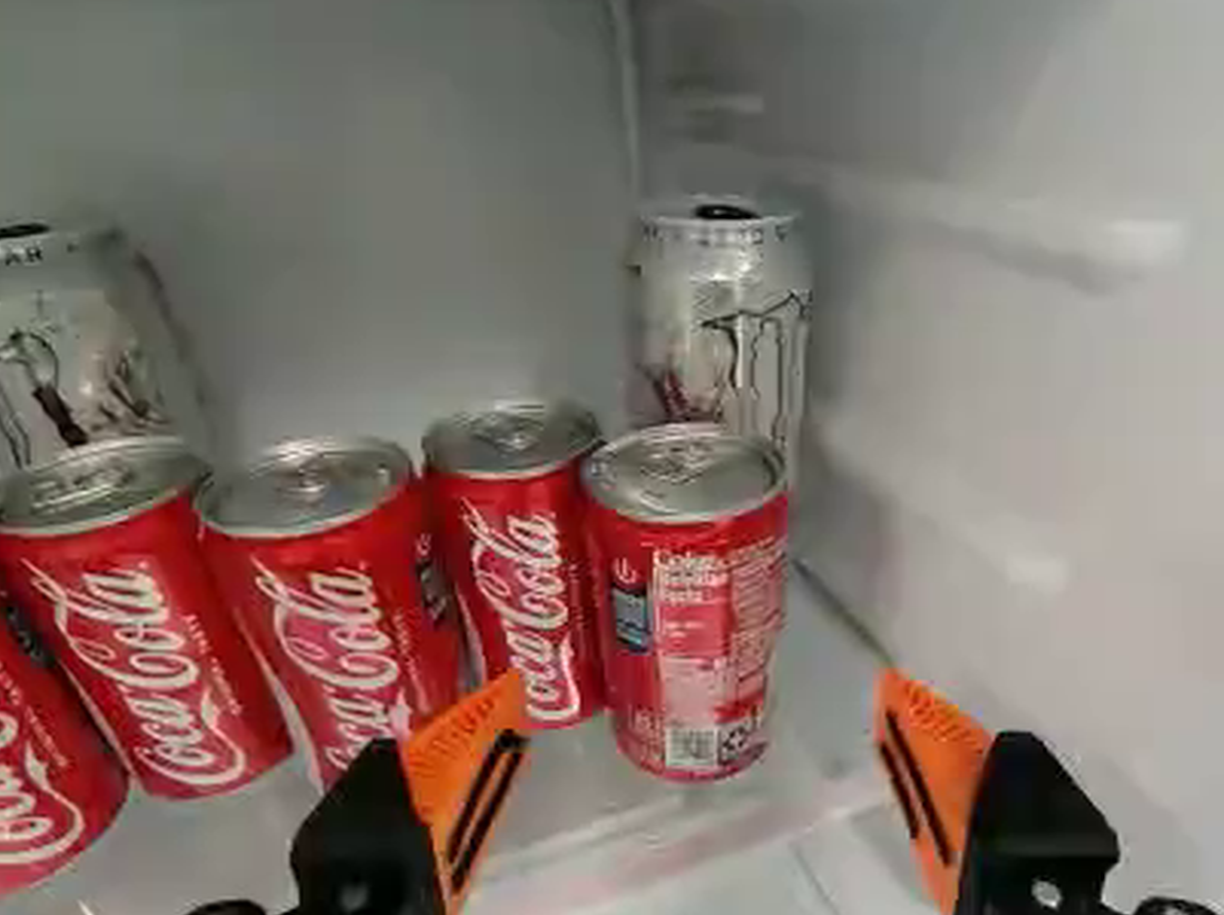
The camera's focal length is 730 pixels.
Input: From the camera's view, which way should the silver can seen at <65, 358> not be slid if it is meant to get closer to the red drink can seen at <688, 501> sideways: right or left?
Options: right | left
Output: left
Input: If only the right half of the picture were kept, would the fridge seen at <1198, 135> be cropped out?
Options: yes | no
Output: no
Input: Poking the fridge seen at <1198, 135> so it moves toward the image's vertical centre line: right or left side?
Options: right | left
Output: right
Input: Measured horizontally, which is nearer the right border of the photo: the silver can seen at <65, 358> or the red drink can seen at <688, 501>?
Options: the red drink can | the silver can
Output: the red drink can
